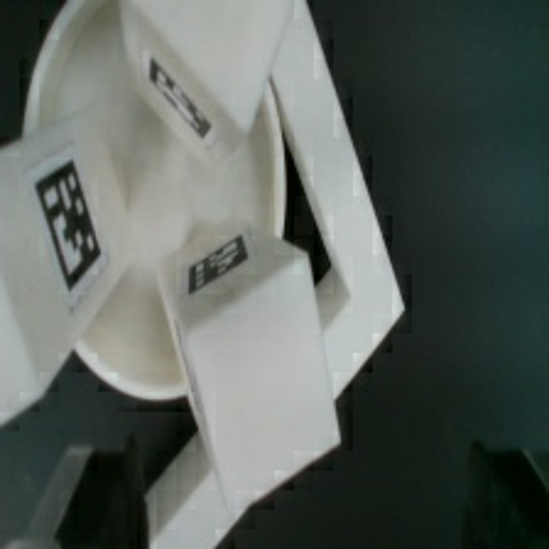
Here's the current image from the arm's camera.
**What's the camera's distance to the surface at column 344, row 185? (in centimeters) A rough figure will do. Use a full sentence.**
In this image, the depth of the surface at column 344, row 185 is roughly 17 cm.

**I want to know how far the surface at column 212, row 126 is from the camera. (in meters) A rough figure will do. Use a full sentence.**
The surface at column 212, row 126 has a depth from the camera of 0.11 m.

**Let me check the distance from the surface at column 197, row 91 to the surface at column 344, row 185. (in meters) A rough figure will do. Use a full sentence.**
The vector from the surface at column 197, row 91 to the surface at column 344, row 185 has a length of 0.08 m.

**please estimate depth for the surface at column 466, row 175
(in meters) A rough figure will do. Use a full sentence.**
From the lens, the surface at column 466, row 175 is about 0.21 m away.

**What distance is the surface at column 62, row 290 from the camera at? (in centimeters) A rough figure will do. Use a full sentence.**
The camera sees the surface at column 62, row 290 at a depth of 11 cm.

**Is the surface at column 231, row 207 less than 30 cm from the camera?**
Yes

